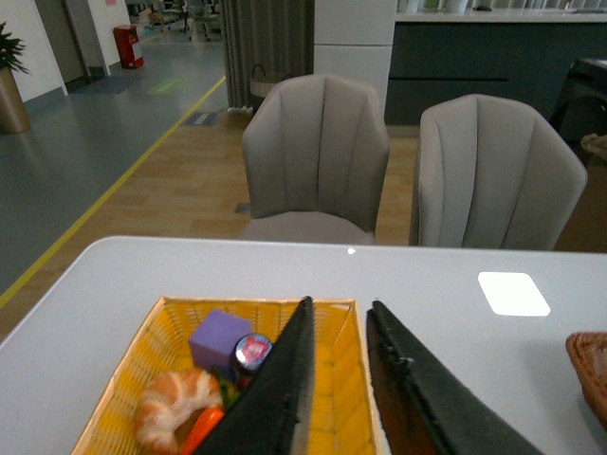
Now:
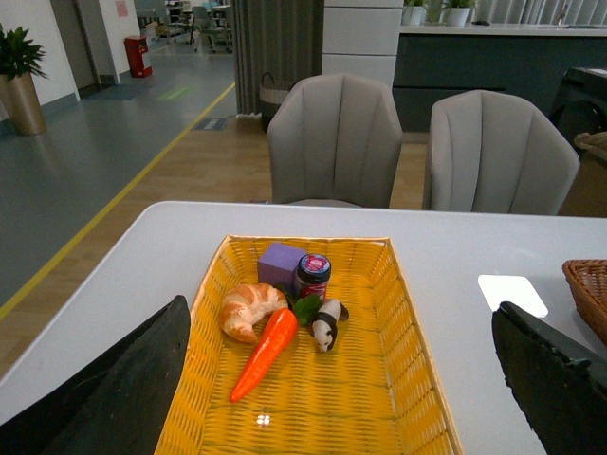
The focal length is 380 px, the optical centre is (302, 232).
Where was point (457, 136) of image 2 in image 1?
[450, 149]
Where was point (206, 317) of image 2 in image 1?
[113, 423]
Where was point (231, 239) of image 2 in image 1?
[166, 301]
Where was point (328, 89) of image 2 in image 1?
[309, 93]
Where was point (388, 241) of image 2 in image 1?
[353, 304]
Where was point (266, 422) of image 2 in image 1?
out of view
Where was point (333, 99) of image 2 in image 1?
[313, 104]
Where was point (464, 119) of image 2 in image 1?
[457, 130]
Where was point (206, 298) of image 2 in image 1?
[116, 396]
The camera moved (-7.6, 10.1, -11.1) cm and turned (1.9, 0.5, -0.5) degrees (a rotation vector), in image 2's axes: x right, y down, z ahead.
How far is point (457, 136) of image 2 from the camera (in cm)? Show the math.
Same point in image 1: (450, 149)
Lens distortion: small
Without the rotation = (450, 149) rotated by (-1.9, -0.5, 0.5) degrees = (446, 164)
Parallax in y = 164 - 136 = 28 px
Pixels from centre = 164 - 232 = -68 px
Depth = (focal length × move down - pixels from centre × move ahead) / parallax = (380 × 10.1 - (-68) × (-11.1)) / 28 = (3838 - 754.8) / 28 = 3083.2 / 28 = 110.1 cm
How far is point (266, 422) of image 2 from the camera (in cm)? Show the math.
Same point in image 1: out of view, so can't triangulate
Estimated depth ≈ 41.3 cm
